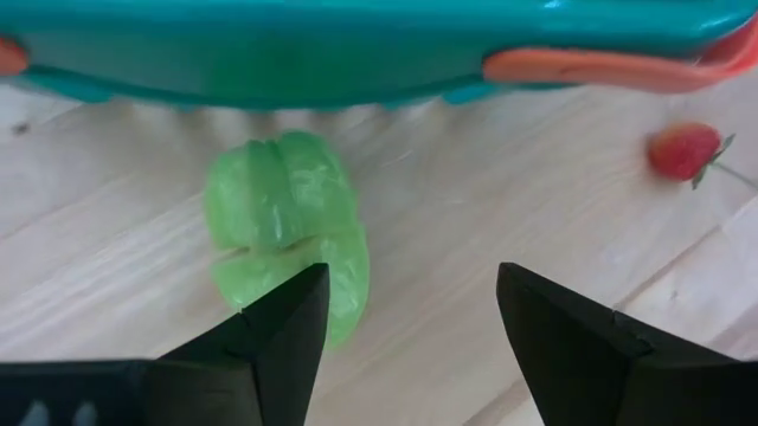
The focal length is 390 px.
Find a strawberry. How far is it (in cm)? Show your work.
Position in the image: (685, 148)
Opposite edges: (674, 179), (698, 123)
Size in pixels = √((698 - 674)² + (179 - 123)²) = 61 px
Actual size ≈ 2.6 cm
Distance = focal length × actual size / size in pixels = 390 × 2.6 / 61 = 16.6 cm
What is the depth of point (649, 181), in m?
0.184
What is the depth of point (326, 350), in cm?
15.2
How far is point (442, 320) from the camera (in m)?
0.162
